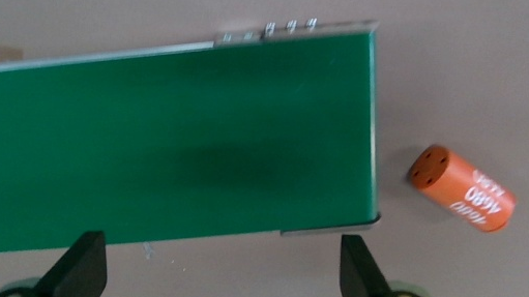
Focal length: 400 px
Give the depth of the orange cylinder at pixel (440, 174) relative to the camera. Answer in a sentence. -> The camera is separated from the orange cylinder at pixel (440, 174) by 33.6 centimeters.
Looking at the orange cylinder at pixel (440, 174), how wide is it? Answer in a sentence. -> The orange cylinder at pixel (440, 174) has a width of 4.1 centimeters.
